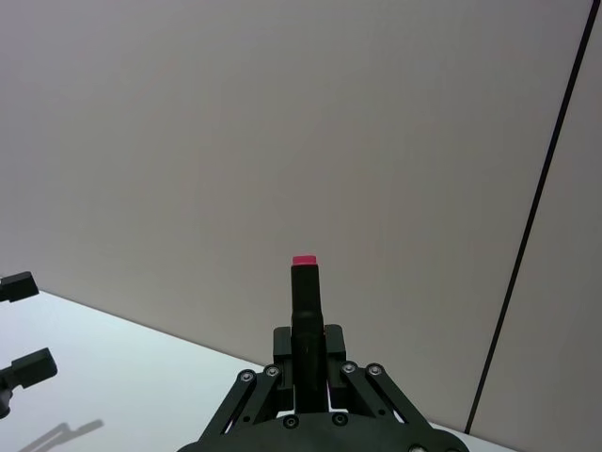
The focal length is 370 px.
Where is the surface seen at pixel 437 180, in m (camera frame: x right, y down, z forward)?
(0.111, -0.037, 0.295)

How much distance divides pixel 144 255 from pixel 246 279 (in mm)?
146

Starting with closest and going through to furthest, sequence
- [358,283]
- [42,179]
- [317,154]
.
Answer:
[317,154], [358,283], [42,179]

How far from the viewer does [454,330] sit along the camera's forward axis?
0.333m

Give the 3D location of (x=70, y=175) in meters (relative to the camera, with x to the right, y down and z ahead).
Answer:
(-0.286, -0.064, 0.461)

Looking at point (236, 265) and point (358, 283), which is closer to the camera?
point (358, 283)

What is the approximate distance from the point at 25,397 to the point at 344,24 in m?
0.486

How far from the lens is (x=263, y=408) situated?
0.409 feet

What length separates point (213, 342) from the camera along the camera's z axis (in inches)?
18.45

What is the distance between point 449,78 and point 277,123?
0.141m

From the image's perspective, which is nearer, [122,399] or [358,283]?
[358,283]

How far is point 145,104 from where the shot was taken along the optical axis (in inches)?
14.95

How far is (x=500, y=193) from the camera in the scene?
0.284 m

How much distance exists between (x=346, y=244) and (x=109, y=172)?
0.293m

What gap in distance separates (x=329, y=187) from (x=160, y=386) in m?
0.296

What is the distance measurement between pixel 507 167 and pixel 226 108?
24.2 cm

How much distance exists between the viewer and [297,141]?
0.325 meters

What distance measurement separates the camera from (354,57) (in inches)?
11.32

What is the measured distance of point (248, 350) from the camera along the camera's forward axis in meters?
0.450

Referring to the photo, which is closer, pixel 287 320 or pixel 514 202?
pixel 514 202

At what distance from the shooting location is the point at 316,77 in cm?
30.1

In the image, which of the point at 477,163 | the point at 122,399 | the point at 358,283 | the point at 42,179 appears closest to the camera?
the point at 477,163

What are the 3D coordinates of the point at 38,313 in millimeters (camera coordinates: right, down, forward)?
(-368, 122, 518)
